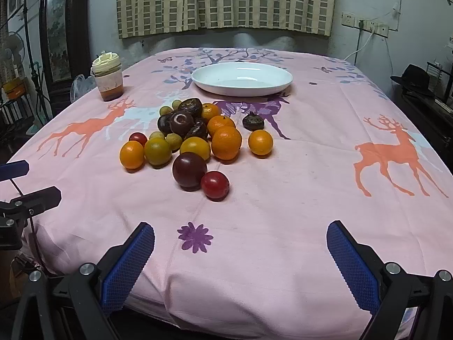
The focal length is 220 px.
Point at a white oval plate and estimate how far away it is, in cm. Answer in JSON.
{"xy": [223, 79], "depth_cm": 55.5}
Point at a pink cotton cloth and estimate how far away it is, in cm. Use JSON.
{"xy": [262, 279], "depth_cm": 15.4}
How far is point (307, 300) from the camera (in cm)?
13.9
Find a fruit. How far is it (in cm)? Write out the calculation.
Location: (188, 167)
Edge pixels: (180, 185), (196, 153)
Size in pixels = sqrt((196 - 180)**2 + (185 - 153)**2) = 36 px
Real size ~ 4.1 cm
Depth = focal length * real size / size in pixels = 220 * 4.1 / 36 = 25.1 cm
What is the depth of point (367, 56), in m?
1.104
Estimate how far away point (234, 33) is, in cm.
117.9
